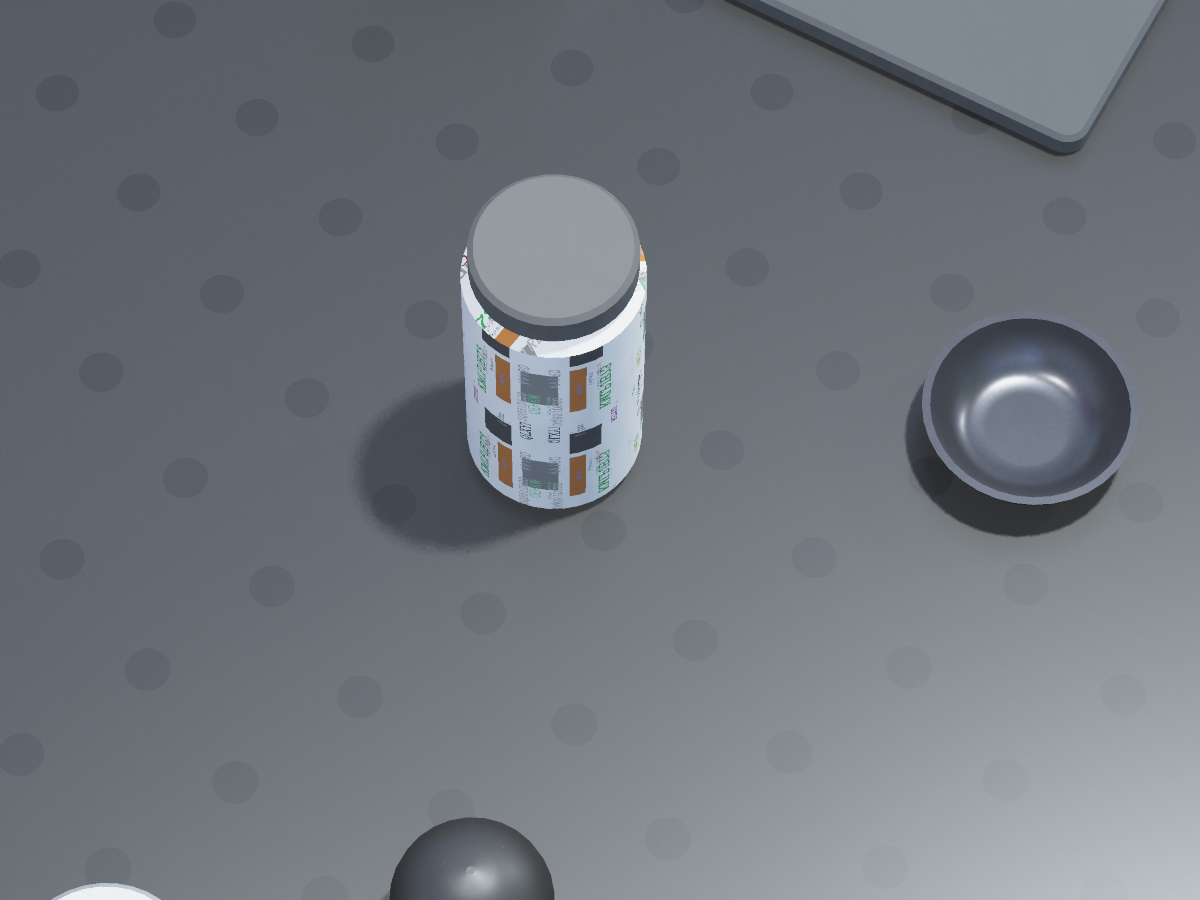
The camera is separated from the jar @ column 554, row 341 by one hundred fifty-four centimetres.
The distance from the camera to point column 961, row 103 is one hundred seventy-three centimetres.
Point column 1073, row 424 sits one hundred sixty-seven centimetres from the camera.
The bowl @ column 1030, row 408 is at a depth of one hundred sixty-seven centimetres.
